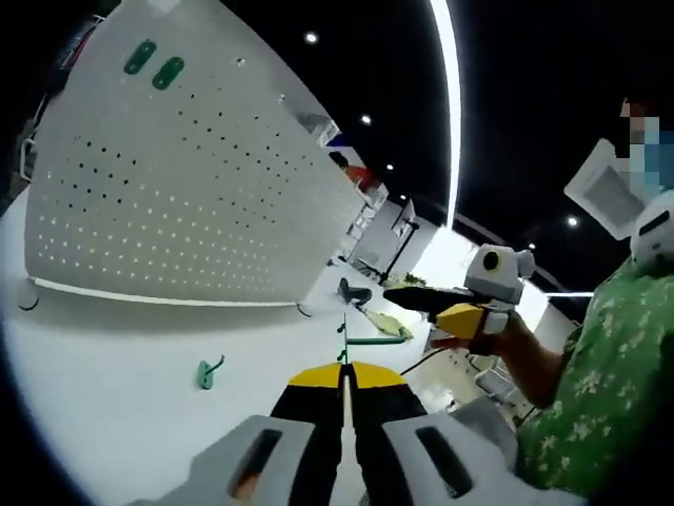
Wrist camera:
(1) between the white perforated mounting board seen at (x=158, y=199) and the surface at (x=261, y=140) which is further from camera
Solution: the surface at (x=261, y=140)
